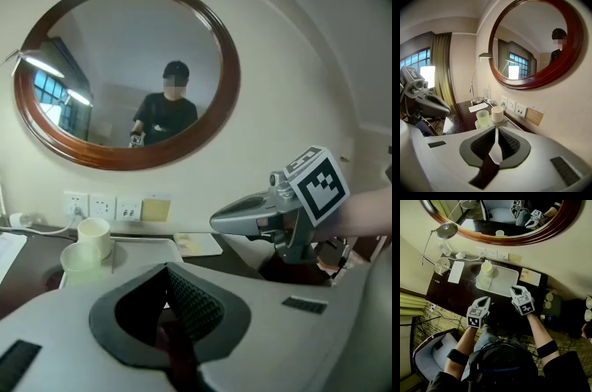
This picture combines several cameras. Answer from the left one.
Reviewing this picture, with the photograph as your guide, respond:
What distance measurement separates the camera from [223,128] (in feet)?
1.61

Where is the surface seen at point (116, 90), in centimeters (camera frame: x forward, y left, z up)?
(28.5, 21.6, 31.5)

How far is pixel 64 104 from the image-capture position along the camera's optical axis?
0.741ft

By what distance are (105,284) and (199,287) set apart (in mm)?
58

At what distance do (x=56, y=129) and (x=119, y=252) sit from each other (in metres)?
0.42

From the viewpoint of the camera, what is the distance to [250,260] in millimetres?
972

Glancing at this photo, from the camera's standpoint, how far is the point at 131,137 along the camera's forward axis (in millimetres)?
349

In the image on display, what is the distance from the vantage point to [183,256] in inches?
17.33

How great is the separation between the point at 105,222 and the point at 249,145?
0.62 meters

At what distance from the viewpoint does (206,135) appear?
0.45m

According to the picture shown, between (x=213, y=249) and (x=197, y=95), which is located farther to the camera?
(x=213, y=249)

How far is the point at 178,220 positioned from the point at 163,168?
22.9 cm

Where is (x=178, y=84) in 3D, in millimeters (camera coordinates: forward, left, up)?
(356, 41, 359)

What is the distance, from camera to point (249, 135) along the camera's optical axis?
55.4 cm

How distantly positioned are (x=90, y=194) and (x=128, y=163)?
17.4 centimetres

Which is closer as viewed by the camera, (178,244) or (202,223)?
(178,244)

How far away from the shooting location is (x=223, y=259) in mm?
493

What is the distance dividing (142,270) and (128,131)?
0.39m

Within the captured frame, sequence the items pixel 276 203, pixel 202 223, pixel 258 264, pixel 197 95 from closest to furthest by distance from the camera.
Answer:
pixel 276 203, pixel 197 95, pixel 202 223, pixel 258 264

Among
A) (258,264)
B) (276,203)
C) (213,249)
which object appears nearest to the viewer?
(276,203)

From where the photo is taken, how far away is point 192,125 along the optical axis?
419 mm

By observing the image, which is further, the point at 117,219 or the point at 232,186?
the point at 232,186

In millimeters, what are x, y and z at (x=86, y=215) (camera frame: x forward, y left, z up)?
(365, 377, -70)
